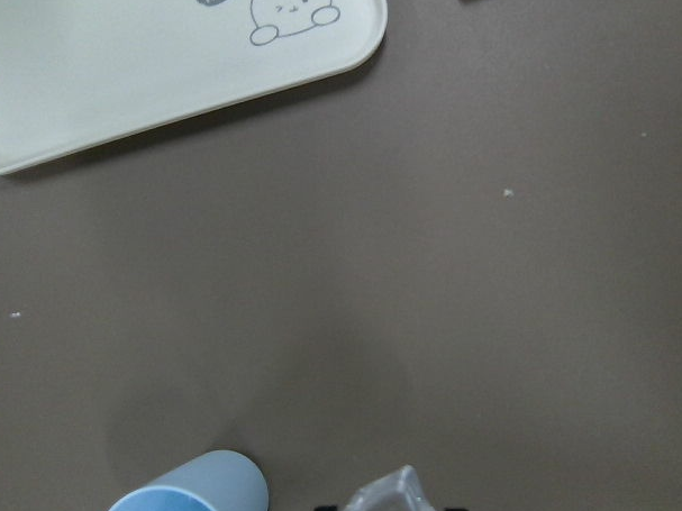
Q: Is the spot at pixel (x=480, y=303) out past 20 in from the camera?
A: no
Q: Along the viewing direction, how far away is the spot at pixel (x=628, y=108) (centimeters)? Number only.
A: 29.4
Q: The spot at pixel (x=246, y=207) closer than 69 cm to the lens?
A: yes
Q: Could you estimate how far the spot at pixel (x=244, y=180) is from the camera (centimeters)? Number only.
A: 32.7
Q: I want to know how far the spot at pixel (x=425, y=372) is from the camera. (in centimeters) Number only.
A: 30.8
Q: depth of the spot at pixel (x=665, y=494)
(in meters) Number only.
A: 0.287
